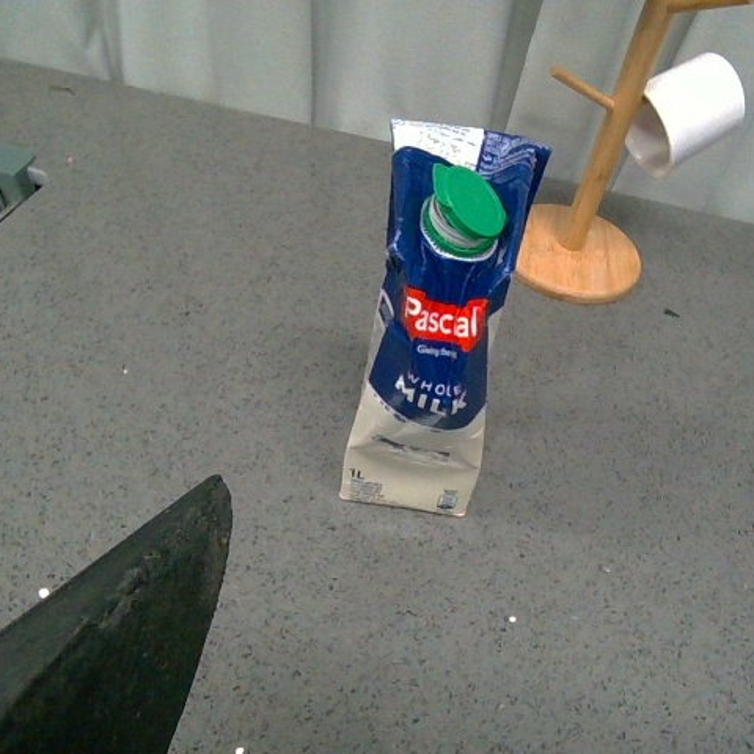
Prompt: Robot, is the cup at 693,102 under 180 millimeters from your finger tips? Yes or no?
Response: no

